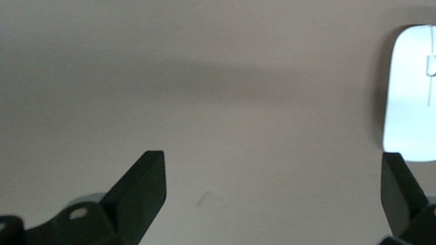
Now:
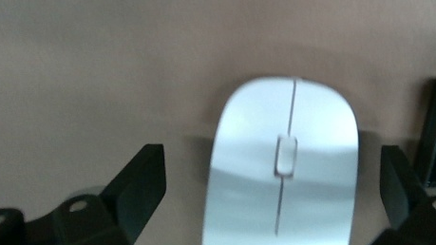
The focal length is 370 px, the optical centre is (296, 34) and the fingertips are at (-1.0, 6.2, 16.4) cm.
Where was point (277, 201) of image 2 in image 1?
[428, 89]
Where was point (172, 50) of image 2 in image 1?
[357, 18]
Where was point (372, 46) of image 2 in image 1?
out of view
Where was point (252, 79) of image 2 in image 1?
[405, 28]
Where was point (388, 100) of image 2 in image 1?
out of view
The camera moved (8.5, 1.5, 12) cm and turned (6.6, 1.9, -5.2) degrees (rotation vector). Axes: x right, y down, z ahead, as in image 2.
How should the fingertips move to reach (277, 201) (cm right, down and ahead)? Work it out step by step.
Same point in image 1: (428, 89)
Lens distortion: small
Corrected for the turn = (428, 89) rotated by (-6.6, -1.9, 5.2) degrees = (410, 144)
Shift in x = 410 − 277 = 133 px
Pixels from centre = 410 − 296 = 114 px
Depth = (focal length × move right − pixels from centre × move ahead) ÷ shift = (370 × 8.5 − 114 × 12) ÷ 133 = (3145 − 1368) ÷ 133 = 1777 ÷ 133 = 13.4 cm
Right of the camera = (x − centre x) × depth ÷ focal length = (277 − 296) × 13.4 ÷ 370 = -0.7 cm
Down from the camera = (y − centre y) × depth ÷ focal length = (201 − 34) × 13.4 ÷ 370 = 6.0 cm
Offset = (right, down, depth) − fingertips = (-0.7, 6.0, 13.4) − (-1.0, 6.2, 16.4) = (0.3, -0.2, -3.0) cm
Between the fingers? maybe
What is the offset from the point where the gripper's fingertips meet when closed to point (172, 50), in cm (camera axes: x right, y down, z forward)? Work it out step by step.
Same point in image 1: (357, 18)
Lens distortion: small
Corrected for the turn = (357, 18) rotated by (-6.6, -1.9, 5.2) degrees = (344, 66)
Shift in x = 344 − 172 = 172 px
Pixels from centre = 344 − 296 = 48 px
Depth = (focal length × move right − pixels from centre × move ahead) ÷ shift = (370 × 8.5 − 48 × 12) ÷ 172 = (3145 − 576) ÷ 172 = 2569 ÷ 172 = 14.9 cm
Right of the camera = (x − centre x) × depth ÷ focal length = (172 − 296) × 14.9 ÷ 370 = -5.0 cm
Down from the camera = (y − centre y) × depth ÷ focal length = (50 − 34) × 14.9 ÷ 370 = 0.6 cm
Offset = (right, down, depth) − fingertips = (-5.0, 0.6, 14.9) − (-1.0, 6.2, 16.4) = (-4.0, -5.6, -1.5) cm
Between the fingers? no
